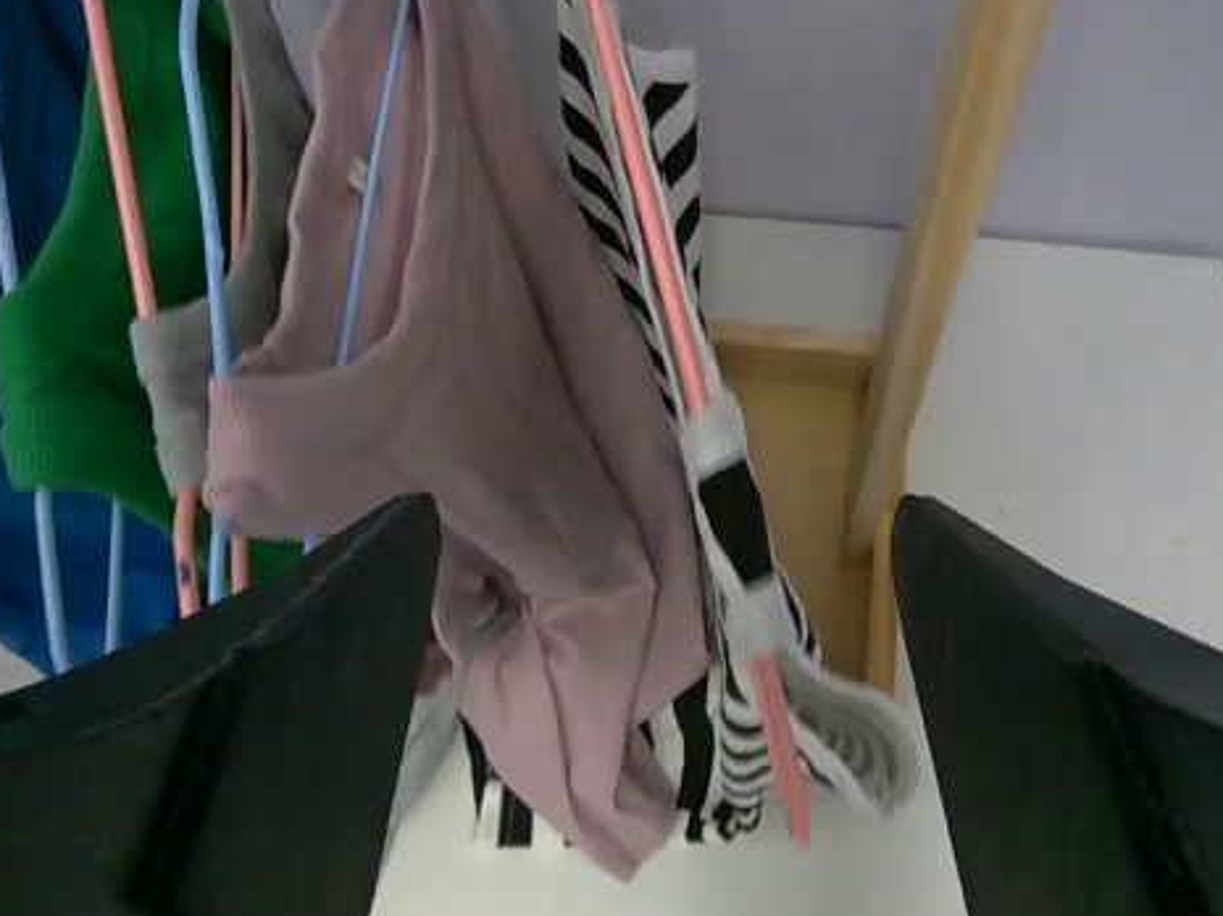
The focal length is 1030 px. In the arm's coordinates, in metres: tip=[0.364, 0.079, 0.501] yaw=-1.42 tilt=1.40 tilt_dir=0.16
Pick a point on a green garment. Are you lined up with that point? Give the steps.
Green garment: pixel (59, 338)
Going straight down, the gripper lands at: (729, 857)
Offset right in the image ≈ -0.169 m
Offset up in the image ≈ 0.088 m
Image right, in the arm's axes = (cos(yaw), sin(yaw)) = (cos(-1.42), sin(-1.42)) = (0.150, -0.989)
Image up, in the arm's axes = (-sin(yaw), cos(yaw)) = (0.989, 0.150)
Move = offset right * image right + offset up * image up = -0.169 * (0.150, -0.989) + 0.088 * (0.989, 0.150) = (0.062, 0.180) m
New position = tip + move = (0.364, 0.079) + (0.062, 0.180) = (0.426, 0.259) m
Distance to move = sqrt(0.062^2 + 0.180^2) = 0.190 m
Lined up (within 0.02 m)? 0.190 >= 0.02, so no
